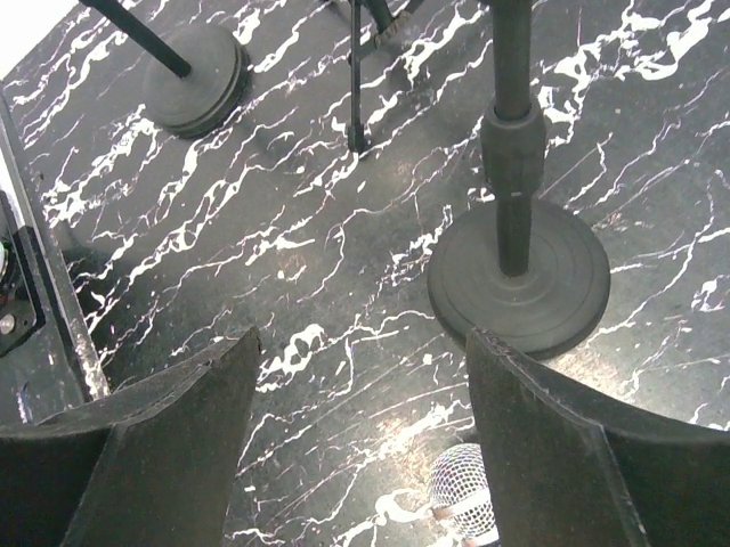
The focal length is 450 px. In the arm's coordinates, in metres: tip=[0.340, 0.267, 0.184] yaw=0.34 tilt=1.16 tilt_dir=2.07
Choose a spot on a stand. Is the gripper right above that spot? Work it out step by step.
Stand: at (518, 268)
Where the gripper would land: (447, 369)
Error right in the picture ≈ 0.050 m
Error up in the picture ≈ 0.058 m
Picture right, in the arm's axes = (cos(yaw), sin(yaw)) = (cos(0.34), sin(0.34)) = (0.943, 0.333)
Picture up, in the arm's axes = (-sin(yaw), cos(yaw)) = (-0.333, 0.943)
Move = error right · picture right + error up · picture up = 0.050 · (0.943, 0.333) + 0.058 · (-0.333, 0.943) = (0.028, 0.071) m
New position = tip + move = (0.340, 0.267) + (0.028, 0.071) = (0.368, 0.338) m
Distance to move = √(0.028² + 0.071²) = 0.076 m
Lined up (within 0.02 m)? 0.076 ≥ 0.02, so no
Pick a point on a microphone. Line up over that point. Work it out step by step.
Microphone: at (460, 496)
Where the gripper would land: (447, 369)
Error right in the picture ≈ 0.011 m
Error up in the picture ≈ -0.070 m
Picture right, in the arm's axes = (cos(yaw), sin(yaw)) = (cos(0.34), sin(0.34)) = (0.943, 0.333)
Picture up, in the arm's axes = (-sin(yaw), cos(yaw)) = (-0.333, 0.943)
Move = error right · picture right + error up · picture up = 0.011 · (0.943, 0.333) + (-0.070) · (-0.333, 0.943) = (0.034, -0.062) m
New position = tip + move = (0.340, 0.267) + (0.034, -0.062) = (0.374, 0.205) m
Distance to move = √(0.034² + (-0.062)²) = 0.071 m
Lined up before moving (within 0.02 m)? 0.071 ≥ 0.02, so no
